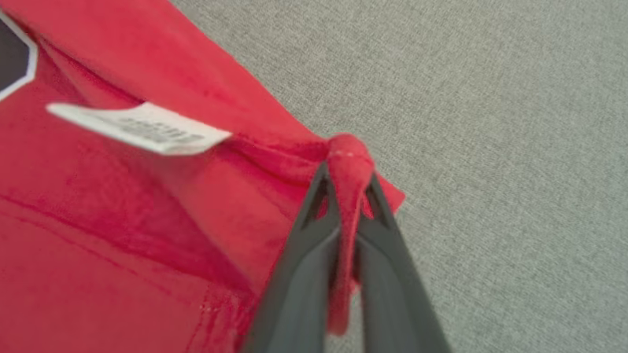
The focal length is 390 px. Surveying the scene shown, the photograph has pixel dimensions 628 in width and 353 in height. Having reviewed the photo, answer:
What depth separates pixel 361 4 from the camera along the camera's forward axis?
0.188 meters

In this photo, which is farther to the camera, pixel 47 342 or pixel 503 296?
pixel 503 296

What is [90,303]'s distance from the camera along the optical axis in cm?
13.3

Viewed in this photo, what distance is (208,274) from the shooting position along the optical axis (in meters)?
0.141

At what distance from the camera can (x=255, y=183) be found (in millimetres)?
138

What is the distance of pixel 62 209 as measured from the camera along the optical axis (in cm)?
14.1

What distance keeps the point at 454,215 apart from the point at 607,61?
0.505ft

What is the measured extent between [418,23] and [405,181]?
86 millimetres

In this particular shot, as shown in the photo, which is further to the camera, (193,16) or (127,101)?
(193,16)

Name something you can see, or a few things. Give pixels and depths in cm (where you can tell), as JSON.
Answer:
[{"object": "red garment", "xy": [8, 250], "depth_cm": 13.3}, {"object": "white label", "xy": [141, 129]}]

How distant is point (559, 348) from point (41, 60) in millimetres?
246

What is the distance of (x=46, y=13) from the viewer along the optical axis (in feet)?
0.481

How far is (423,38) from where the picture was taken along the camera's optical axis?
0.191m

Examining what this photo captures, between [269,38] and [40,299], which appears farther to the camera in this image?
[269,38]

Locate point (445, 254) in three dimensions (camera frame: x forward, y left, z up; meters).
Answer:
(0.167, -0.056, -0.033)

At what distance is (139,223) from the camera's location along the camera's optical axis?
143 millimetres

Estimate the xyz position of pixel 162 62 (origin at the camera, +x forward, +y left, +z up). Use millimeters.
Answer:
(145, 57, 43)

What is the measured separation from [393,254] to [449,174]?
11.2cm
